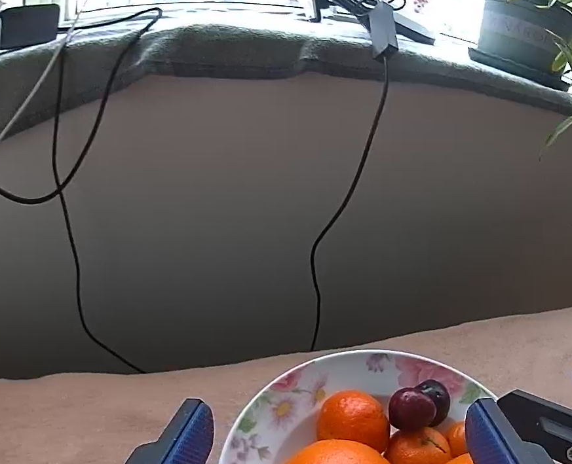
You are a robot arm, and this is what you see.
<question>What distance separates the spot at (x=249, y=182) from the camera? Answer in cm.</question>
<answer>About 34 cm from the camera.</answer>
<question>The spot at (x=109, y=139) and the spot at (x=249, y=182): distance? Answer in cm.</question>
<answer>Best guess: 12 cm.</answer>
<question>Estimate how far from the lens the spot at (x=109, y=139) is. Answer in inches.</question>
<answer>It's 12 in away.</answer>
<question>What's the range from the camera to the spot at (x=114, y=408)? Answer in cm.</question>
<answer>Roughly 22 cm from the viewpoint.</answer>
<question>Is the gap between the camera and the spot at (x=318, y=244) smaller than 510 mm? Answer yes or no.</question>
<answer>yes</answer>
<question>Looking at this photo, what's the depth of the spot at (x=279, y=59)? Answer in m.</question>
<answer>Its depth is about 0.30 m.</answer>
